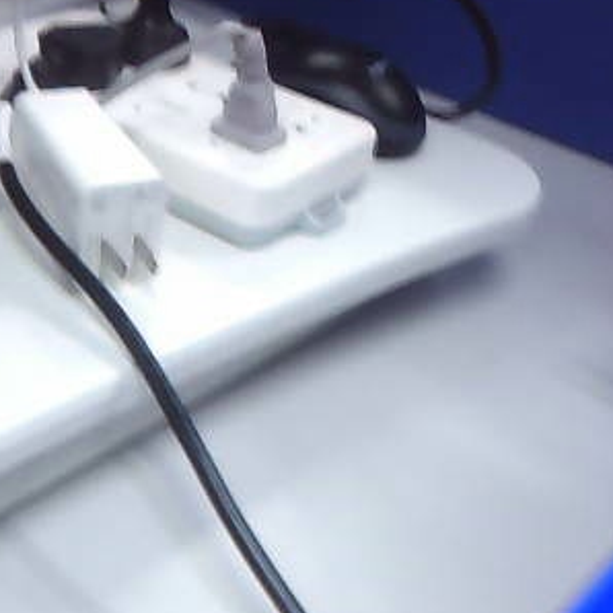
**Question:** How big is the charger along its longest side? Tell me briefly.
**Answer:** About 8.1 centimeters, I think.

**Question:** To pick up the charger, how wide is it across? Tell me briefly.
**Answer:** 4.0 centimeters, roughly.

